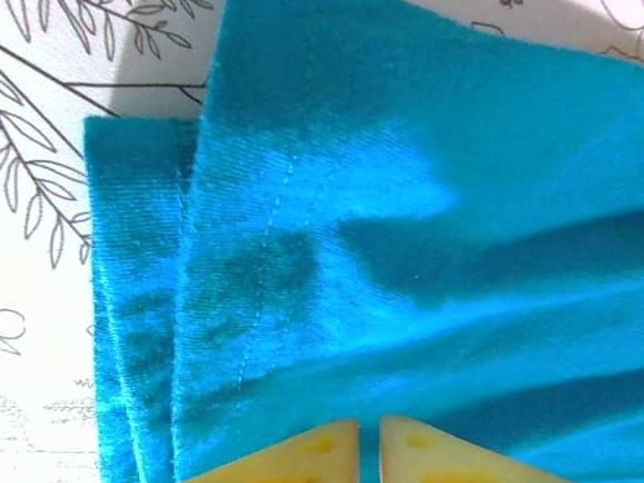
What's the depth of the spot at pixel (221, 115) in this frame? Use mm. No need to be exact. 83 mm
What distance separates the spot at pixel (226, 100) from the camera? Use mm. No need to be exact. 82 mm
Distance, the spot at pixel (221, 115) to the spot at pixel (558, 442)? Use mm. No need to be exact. 116 mm
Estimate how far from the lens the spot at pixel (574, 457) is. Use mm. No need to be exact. 135 mm
